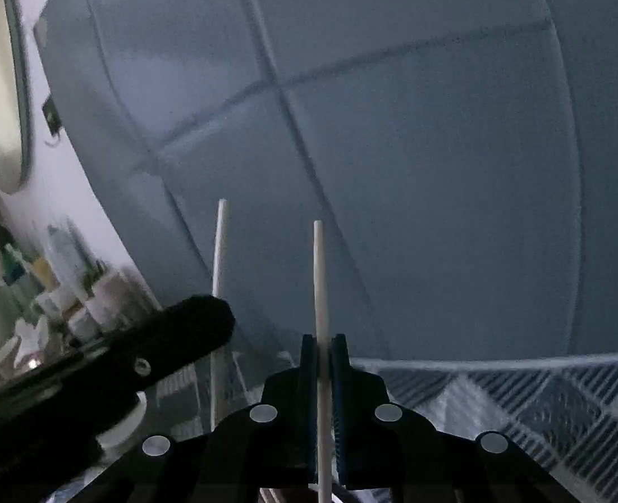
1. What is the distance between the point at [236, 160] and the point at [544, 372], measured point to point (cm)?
Approx. 37.4 centimeters.
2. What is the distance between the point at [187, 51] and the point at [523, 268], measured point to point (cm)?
Approx. 35.0 centimeters.
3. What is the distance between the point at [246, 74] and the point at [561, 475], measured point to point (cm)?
Approx. 43.1 centimeters.
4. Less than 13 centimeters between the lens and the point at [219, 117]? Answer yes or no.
No.
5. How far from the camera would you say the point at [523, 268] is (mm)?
Approx. 243 millimeters.
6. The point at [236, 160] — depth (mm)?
Approx. 312 millimeters.
